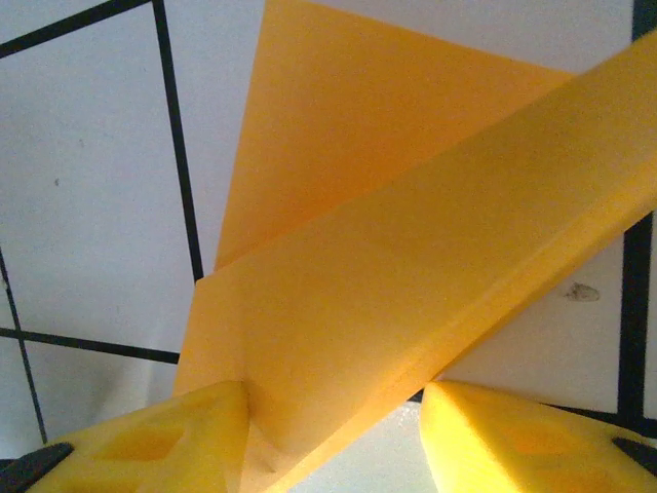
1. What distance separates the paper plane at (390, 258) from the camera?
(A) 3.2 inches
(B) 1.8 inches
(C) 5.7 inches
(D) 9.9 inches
(A)
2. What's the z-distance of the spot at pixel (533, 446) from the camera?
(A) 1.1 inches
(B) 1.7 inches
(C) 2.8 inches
(C)
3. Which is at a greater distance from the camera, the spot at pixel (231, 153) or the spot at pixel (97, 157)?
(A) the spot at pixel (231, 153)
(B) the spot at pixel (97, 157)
(B)
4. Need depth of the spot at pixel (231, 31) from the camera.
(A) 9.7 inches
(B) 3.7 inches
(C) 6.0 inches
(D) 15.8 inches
(B)
